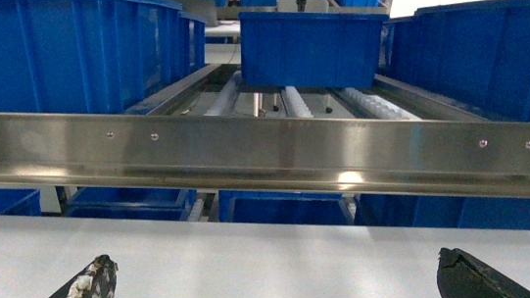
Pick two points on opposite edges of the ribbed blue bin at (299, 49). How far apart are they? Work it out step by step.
Actual size ≈ 32.1 cm
Edges: (241, 48), (379, 51)
Apparent size = sqrt((379 - 241)^2 + (51 - 48)^2) = 138 px
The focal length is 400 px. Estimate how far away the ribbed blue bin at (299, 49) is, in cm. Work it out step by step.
Distance = focal length * actual size / apparent size = 400 * 32.1 / 138 = 93.0 cm
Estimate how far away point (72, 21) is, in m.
0.458
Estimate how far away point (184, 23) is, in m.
0.958
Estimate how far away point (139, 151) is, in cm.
50.5
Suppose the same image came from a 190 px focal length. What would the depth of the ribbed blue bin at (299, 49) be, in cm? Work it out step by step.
Distance = focal length * actual size / apparent size = 190 * 32.1 / 138 = 44.2 cm
